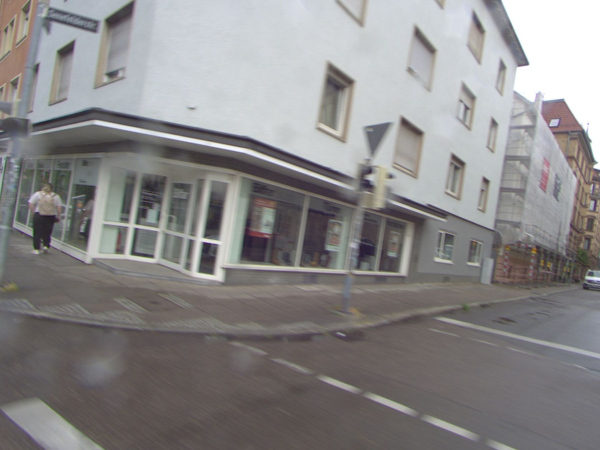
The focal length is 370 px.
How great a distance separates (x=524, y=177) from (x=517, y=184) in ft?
7.03

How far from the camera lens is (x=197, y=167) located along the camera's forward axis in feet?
25.4

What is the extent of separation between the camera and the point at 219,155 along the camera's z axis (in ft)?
25.5

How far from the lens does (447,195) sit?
16.0 m

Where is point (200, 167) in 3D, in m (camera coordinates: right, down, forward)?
(-2.03, -1.13, 7.76)

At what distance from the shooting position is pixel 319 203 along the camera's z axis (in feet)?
32.1

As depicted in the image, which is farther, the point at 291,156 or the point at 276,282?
the point at 276,282

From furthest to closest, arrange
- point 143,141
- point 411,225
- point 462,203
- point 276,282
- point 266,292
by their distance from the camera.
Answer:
1. point 462,203
2. point 411,225
3. point 276,282
4. point 266,292
5. point 143,141

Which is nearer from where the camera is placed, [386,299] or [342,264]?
[386,299]

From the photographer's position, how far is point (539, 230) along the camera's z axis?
25667mm

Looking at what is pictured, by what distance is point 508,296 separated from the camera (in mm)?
15340

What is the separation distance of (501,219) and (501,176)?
3044mm

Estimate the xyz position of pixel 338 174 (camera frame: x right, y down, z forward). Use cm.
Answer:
(94, -118, 897)

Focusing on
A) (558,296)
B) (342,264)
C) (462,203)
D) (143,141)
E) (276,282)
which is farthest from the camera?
(558,296)

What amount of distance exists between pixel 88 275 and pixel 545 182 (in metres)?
28.4

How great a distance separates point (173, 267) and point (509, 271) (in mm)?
24147

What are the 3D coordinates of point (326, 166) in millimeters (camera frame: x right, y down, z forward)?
(719, -1516, 10002)

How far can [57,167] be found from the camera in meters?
10.7

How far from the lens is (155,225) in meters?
9.95

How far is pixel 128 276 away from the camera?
7.59 m

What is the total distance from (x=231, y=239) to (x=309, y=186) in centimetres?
266

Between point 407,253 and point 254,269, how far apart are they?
723 cm

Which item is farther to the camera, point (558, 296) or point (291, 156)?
point (558, 296)
